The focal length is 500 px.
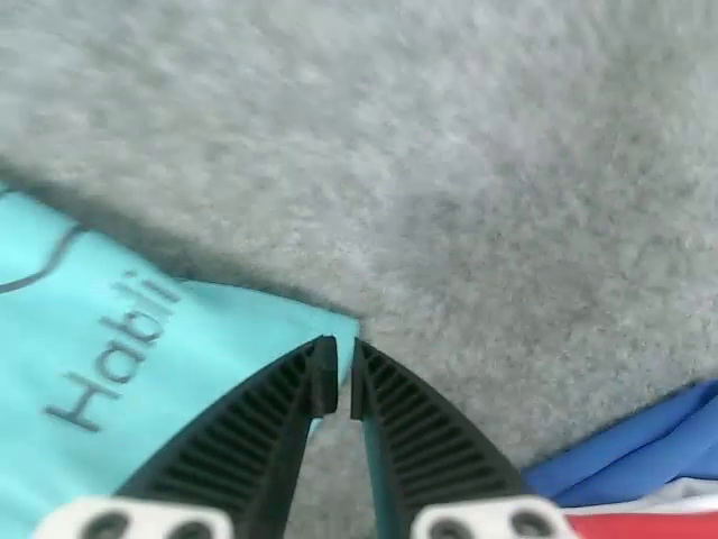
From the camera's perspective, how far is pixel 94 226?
6.68 inches

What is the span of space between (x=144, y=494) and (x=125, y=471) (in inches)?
4.54

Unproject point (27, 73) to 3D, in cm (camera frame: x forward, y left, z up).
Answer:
(15.7, 10.7, 6.1)

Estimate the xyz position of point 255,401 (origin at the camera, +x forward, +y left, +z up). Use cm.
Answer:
(10.3, 2.4, -2.7)

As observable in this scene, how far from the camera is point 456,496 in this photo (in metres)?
0.081

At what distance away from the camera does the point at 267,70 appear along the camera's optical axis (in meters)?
0.167

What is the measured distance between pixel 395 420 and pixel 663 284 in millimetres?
158

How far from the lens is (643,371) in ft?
0.703

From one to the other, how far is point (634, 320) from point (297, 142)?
0.152m

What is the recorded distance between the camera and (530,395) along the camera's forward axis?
20.9cm

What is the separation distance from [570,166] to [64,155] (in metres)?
0.175

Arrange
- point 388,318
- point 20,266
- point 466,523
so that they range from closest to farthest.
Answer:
point 466,523
point 20,266
point 388,318

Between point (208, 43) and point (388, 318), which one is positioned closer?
point (208, 43)

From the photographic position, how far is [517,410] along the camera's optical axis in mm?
209

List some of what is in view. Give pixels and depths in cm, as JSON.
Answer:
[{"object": "teal shirt", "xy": [122, 371], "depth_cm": 17.0}]

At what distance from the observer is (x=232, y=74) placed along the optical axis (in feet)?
0.544

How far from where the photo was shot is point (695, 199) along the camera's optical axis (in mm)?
201
